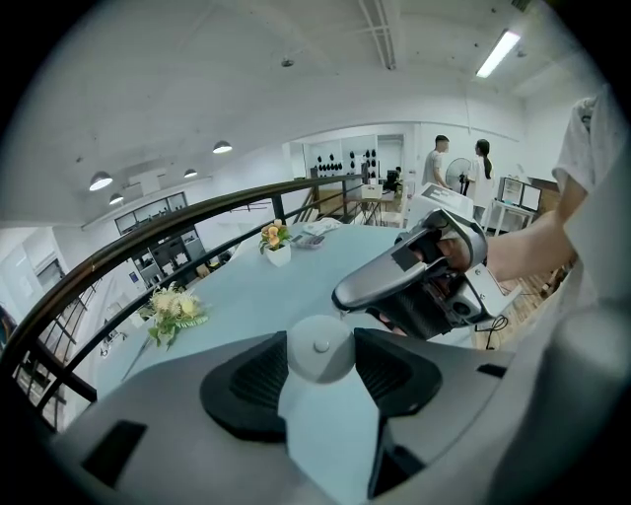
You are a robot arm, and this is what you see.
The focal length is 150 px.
Between the tape measure at pixel (319,346) and pixel (408,180), the greater distance from the camera belongs to pixel (408,180).
Pixel (231,291) is at a depth of 407 millimeters.
The actual distance between the tape measure at pixel (319,346) and pixel (313,169) is close to 4181 millimeters.
Weighing pixel (388,288) against pixel (300,374) for camera distance, the nearer is pixel (300,374).
In camera coordinates, pixel (313,169) has a depth of 3560 millimeters.
